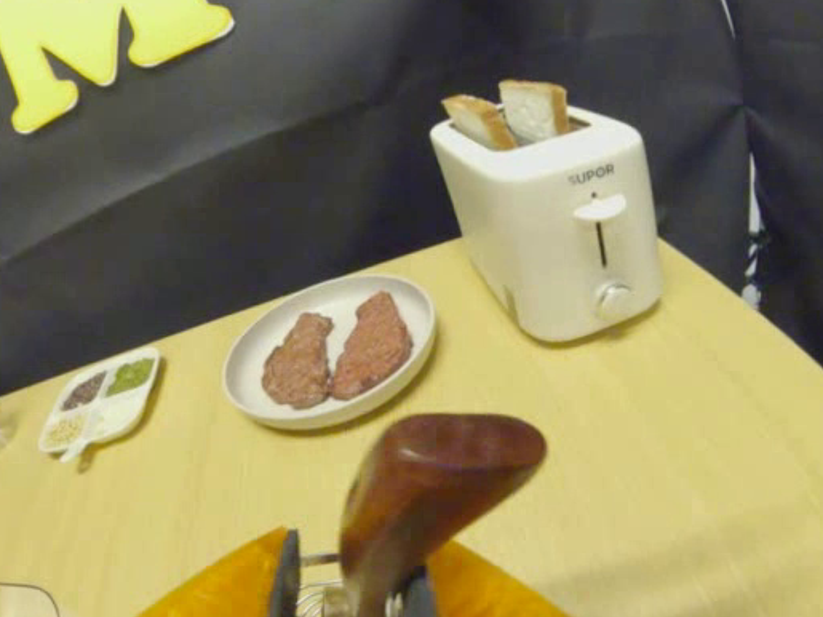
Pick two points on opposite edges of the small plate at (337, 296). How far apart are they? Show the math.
Real size ≈ 20.5 cm
Edge pixels: (225, 393), (434, 313)
Apparent size = sqrt((434 - 225)^2 + (393 - 313)^2) = 224 px
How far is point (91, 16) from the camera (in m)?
0.506
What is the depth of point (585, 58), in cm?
54.8
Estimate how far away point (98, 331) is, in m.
0.736
